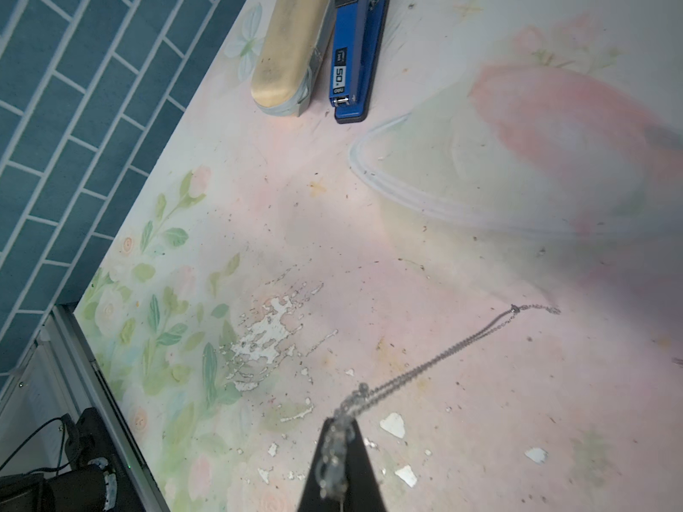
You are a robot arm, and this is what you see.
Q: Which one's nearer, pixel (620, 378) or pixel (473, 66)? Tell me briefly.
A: Of pixel (620, 378) and pixel (473, 66), the lower depth value goes to pixel (620, 378).
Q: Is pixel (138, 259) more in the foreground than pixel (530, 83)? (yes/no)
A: no
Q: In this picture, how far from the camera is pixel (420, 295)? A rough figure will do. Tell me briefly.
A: Relative to the camera, pixel (420, 295) sits at a depth of 10 inches.
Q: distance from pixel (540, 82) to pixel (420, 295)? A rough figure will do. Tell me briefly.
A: From pixel (540, 82) to pixel (420, 295) it is 8 inches.
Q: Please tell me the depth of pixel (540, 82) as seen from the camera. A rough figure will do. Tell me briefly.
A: The distance from the camera to pixel (540, 82) is 10 inches.
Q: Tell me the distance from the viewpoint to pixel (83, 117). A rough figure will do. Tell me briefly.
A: From the viewpoint of this photo, pixel (83, 117) is 16 inches away.
